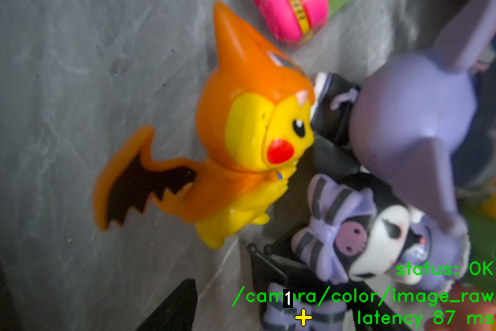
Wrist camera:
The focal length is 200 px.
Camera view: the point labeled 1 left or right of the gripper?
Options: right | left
right

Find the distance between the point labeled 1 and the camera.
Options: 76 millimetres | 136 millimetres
76 millimetres

